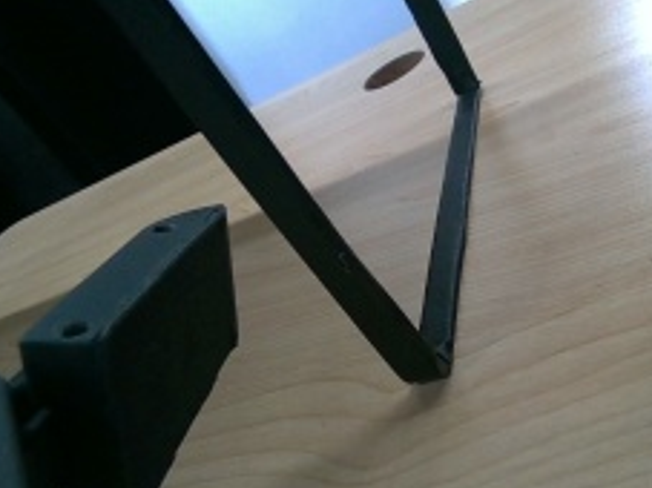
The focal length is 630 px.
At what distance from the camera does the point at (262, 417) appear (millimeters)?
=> ~221 mm
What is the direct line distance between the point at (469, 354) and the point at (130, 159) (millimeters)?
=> ~1658 mm
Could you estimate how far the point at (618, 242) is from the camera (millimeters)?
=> ~181 mm
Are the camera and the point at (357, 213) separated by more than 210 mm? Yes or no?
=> yes
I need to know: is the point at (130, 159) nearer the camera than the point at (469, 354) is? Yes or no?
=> no
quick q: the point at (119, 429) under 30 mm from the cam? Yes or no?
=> no
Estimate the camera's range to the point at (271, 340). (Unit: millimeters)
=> ~255 mm
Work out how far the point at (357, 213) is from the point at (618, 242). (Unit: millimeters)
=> ~138 mm
